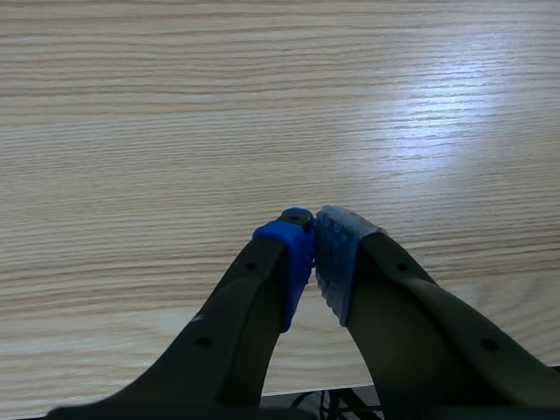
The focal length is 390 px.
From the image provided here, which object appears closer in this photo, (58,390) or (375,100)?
(58,390)

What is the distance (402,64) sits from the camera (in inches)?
7.38

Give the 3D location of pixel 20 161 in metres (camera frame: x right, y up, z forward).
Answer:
(-0.114, 0.021, 0.171)

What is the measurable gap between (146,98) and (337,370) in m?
0.144

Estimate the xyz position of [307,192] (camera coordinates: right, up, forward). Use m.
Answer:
(0.012, 0.008, 0.170)

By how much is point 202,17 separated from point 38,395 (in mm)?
179

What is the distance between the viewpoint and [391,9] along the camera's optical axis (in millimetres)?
196

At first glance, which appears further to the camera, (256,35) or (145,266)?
(256,35)

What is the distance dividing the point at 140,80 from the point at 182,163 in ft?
0.154

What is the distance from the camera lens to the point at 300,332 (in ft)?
0.507

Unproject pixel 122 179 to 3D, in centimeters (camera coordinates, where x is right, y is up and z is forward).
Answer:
(-6.8, 1.3, 17.0)

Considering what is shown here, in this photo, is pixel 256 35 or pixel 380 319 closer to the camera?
pixel 380 319

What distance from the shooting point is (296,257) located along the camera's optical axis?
10.9cm

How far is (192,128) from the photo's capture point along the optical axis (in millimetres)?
177

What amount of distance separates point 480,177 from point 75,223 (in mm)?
176

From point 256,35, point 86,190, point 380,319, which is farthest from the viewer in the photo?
point 256,35

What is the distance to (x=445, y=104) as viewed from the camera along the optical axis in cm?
18.2

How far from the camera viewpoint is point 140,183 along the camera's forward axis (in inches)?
6.68

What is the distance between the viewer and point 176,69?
0.185 metres

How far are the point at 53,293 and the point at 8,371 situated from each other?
0.032m

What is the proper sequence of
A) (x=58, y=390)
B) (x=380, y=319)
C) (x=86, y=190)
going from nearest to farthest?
1. (x=380, y=319)
2. (x=58, y=390)
3. (x=86, y=190)

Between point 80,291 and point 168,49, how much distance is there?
11.7 cm

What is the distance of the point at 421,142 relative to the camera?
0.177 m
